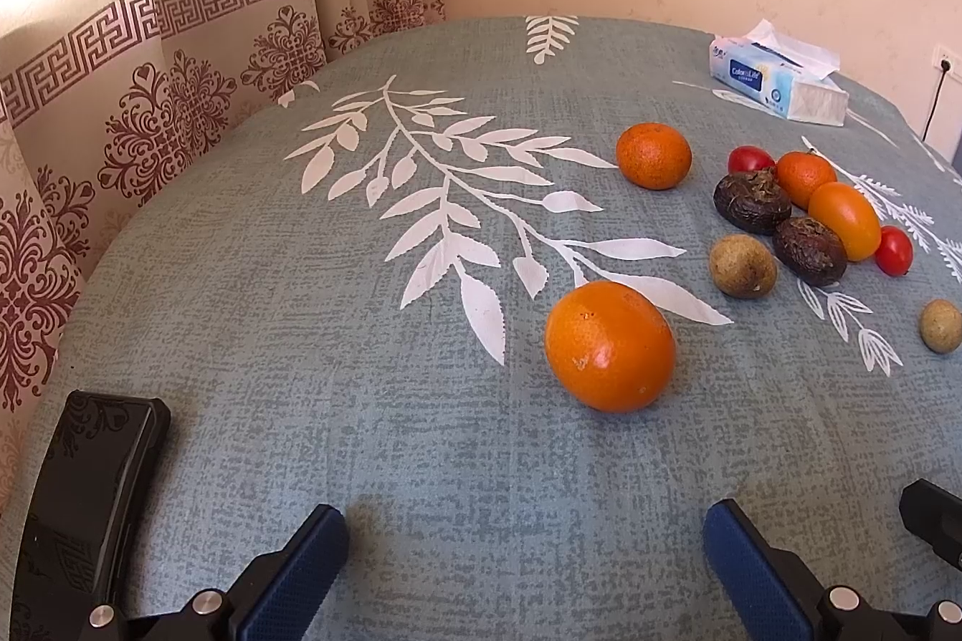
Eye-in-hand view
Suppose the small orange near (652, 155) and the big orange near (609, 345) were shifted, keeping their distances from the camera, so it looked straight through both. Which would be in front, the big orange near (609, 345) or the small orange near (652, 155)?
the big orange
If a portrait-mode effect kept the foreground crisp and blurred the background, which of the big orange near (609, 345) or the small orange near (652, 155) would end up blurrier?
the small orange
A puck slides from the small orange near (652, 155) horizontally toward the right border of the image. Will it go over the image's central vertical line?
no
